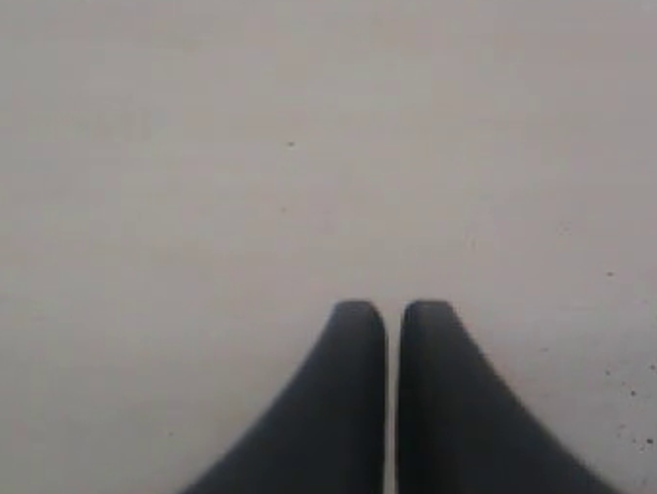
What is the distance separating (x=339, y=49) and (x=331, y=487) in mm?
530

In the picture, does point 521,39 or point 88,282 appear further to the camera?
point 521,39

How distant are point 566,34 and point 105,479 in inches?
16.72

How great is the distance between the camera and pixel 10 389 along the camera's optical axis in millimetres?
367

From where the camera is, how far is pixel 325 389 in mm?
93

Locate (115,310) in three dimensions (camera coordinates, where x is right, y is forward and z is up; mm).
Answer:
(-86, 400, -25)

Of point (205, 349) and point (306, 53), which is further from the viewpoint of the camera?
point (306, 53)

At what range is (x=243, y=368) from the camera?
1.234 feet

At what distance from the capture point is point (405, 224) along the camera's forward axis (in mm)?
449

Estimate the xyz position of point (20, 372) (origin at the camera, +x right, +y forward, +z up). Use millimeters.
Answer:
(-114, 373, -46)

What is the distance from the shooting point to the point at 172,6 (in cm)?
62.4

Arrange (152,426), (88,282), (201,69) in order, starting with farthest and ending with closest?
(201,69) > (88,282) > (152,426)

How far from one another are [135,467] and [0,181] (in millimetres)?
187

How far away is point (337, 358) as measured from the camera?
0.329 ft

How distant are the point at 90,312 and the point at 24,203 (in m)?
0.084

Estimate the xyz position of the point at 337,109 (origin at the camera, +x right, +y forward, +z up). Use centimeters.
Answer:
(0.5, 52.9, 7.6)

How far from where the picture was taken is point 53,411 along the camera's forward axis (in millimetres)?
359

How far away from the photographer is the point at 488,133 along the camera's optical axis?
515 mm

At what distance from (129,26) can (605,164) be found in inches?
12.00

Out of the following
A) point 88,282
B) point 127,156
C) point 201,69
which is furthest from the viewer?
point 201,69

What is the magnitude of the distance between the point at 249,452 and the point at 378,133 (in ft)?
1.432

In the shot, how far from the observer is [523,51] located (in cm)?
59.5

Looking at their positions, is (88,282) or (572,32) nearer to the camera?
(88,282)
